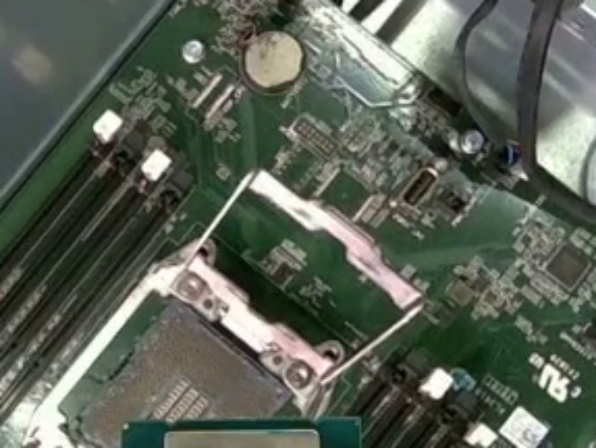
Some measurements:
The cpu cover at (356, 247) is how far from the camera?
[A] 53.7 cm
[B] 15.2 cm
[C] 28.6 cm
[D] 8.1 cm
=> [C]
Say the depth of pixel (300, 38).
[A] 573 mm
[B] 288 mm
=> [B]
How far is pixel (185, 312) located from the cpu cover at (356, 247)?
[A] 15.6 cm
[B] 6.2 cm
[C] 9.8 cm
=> [B]
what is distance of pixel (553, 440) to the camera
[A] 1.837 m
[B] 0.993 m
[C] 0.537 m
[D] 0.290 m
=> [D]
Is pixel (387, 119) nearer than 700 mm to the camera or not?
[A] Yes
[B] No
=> [A]
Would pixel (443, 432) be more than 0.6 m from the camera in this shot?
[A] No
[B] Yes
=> [A]
